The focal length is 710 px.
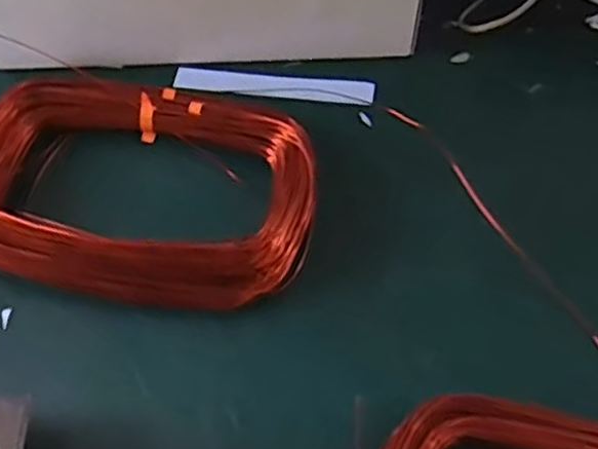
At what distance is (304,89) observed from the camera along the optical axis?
392 millimetres

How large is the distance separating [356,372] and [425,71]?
0.578ft

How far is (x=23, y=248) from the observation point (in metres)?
0.34

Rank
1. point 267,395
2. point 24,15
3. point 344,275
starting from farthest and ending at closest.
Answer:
point 24,15 → point 344,275 → point 267,395

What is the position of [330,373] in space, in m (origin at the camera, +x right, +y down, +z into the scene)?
(0.014, 0.065, 0.312)

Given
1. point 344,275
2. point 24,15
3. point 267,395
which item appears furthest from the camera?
point 24,15

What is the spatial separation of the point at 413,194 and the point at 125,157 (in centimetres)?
15.2

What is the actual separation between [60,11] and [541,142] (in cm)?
26.0

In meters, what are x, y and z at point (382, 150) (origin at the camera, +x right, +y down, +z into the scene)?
(0.043, -0.038, 0.375)

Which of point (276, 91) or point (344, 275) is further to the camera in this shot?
point (276, 91)

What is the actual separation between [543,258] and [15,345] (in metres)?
0.25

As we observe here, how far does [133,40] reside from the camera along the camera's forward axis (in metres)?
0.39

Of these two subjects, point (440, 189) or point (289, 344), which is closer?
point (289, 344)

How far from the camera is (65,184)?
365 millimetres

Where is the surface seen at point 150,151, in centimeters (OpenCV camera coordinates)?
(-8.0, -3.9, 37.9)

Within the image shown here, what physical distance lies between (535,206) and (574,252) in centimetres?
2.9

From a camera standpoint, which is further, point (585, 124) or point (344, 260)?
point (585, 124)

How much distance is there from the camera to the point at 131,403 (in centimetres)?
30.9

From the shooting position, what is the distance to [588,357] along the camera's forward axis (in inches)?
12.28

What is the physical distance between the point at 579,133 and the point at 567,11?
0.295 feet

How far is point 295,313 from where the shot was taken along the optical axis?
328 millimetres

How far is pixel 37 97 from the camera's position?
0.37 m

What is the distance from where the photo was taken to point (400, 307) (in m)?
0.33
